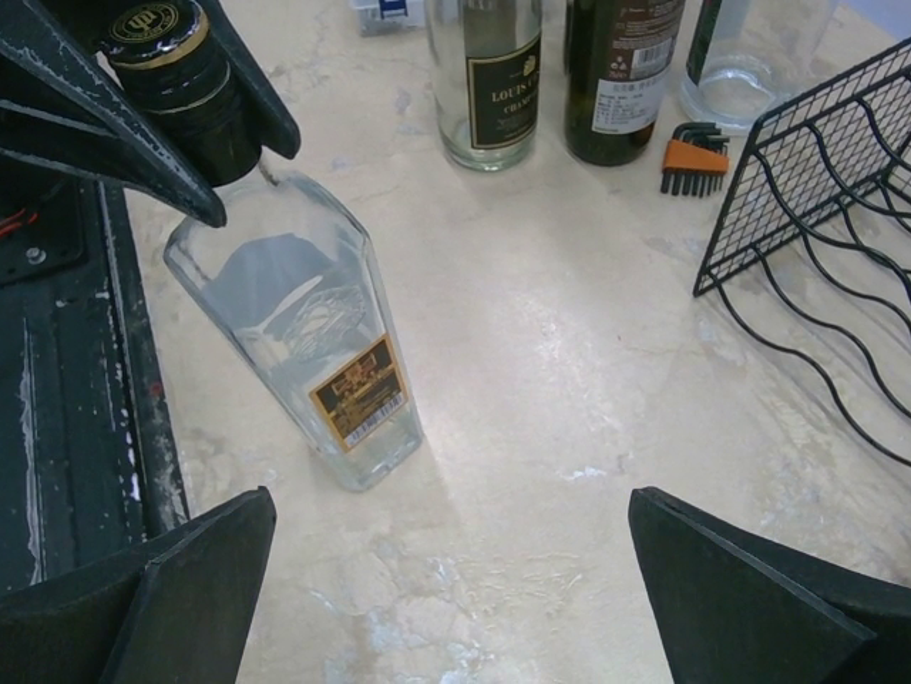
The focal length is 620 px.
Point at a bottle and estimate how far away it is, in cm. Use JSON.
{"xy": [624, 29], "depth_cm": 40.4}
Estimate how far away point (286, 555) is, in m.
0.36
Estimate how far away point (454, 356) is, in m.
0.43
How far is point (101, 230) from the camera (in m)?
0.51
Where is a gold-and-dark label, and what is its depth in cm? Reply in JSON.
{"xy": [501, 77], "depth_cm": 43.6}
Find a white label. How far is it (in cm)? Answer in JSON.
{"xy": [624, 113], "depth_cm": 46.0}
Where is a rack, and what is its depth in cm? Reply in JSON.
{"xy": [883, 231], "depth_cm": 45.2}
